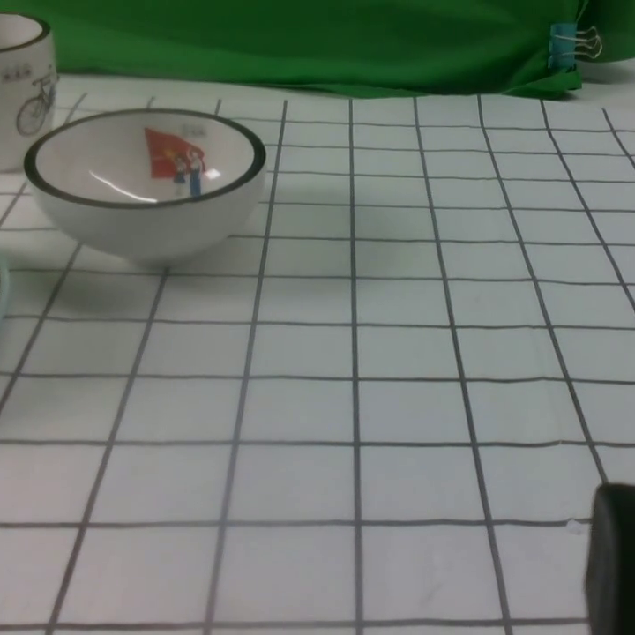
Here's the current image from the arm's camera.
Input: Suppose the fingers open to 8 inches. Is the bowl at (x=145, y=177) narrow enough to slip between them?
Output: Yes.
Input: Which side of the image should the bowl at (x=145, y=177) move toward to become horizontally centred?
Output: Right.
